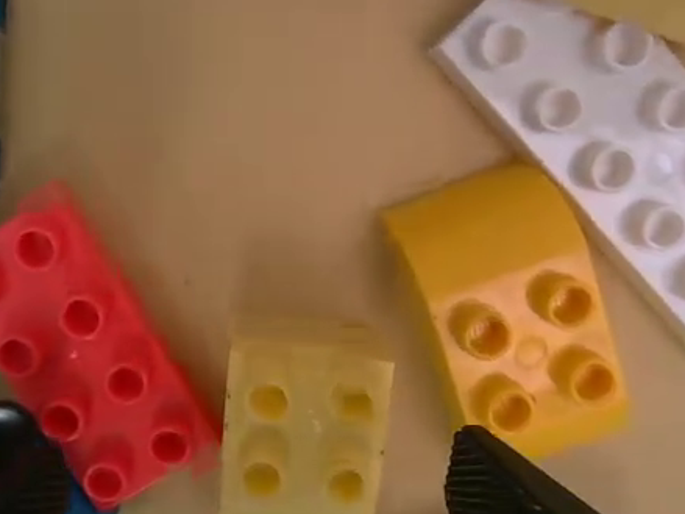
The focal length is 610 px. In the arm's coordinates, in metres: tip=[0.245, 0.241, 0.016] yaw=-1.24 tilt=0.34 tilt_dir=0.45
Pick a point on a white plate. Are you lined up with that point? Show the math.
White plate: pixel (609, 150)
Going straight down, the gripper lands at: (263, 406)
Gap right in the image ~ 0.069 m
Gap up in the image ~ 0.049 m
Image right, in the arm's axes = (cos(yaw), sin(yaw)) = (cos(-1.24), sin(-1.24)) = (0.325, -0.946)
Image up, in the arm's axes = (-sin(yaw), cos(yaw)) = (0.946, 0.325)
Move = gap right * image right + gap up * image up = 0.069 * (0.325, -0.946) + 0.049 * (0.946, 0.325) = (0.069, -0.049) m
New position = tip + move = (0.245, 0.241) + (0.069, -0.049) = (0.314, 0.192) m
Length of the move = sqrt(0.069**2 + (-0.049)**2) = 0.085 m
Lined up (within 0.02 m)? 0.085 >= 0.02, so no
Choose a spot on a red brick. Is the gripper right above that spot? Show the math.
Red brick: pixel (78, 349)
Going straight down, the gripper lands at: (263, 406)
Gap right in the image ~ -0.038 m
Gap up in the image ~ 0.009 m
Image right, in the arm's axes = (cos(yaw), sin(yaw)) = (cos(-1.24), sin(-1.24)) = (0.325, -0.946)
Image up, in the arm's axes = (-sin(yaw), cos(yaw)) = (0.946, 0.325)
Move = gap right * image right + gap up * image up = -0.038 * (0.325, -0.946) + 0.009 * (0.946, 0.325) = (-0.004, 0.039) m
New position = tip + move = (0.245, 0.241) + (-0.004, 0.039) = (0.241, 0.280) m
Length of the move = sqrt((-0.004)**2 + 0.039**2) = 0.039 m
Lined up (within 0.02 m)? 0.039 >= 0.02, so no
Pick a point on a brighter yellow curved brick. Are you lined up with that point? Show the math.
Brighter yellow curved brick: pixel (511, 308)
Going straight down, the gripper lands at: (263, 406)
Gap right in the image ~ 0.049 m
Gap up in the image ~ 0.019 m
Image right, in the arm's axes = (cos(yaw), sin(yaw)) = (cos(-1.24), sin(-1.24)) = (0.325, -0.946)
Image up, in the arm's axes = (-sin(yaw), cos(yaw)) = (0.946, 0.325)
Move = gap right * image right + gap up * image up = 0.049 * (0.325, -0.946) + 0.019 * (0.946, 0.325) = (0.034, -0.040) m
New position = tip + move = (0.245, 0.241) + (0.034, -0.040) = (0.279, 0.201) m
Length of the move = sqrt(0.034**2 + (-0.040)**2) = 0.052 m
Lined up (within 0.02 m)? 0.052 >= 0.02, so no
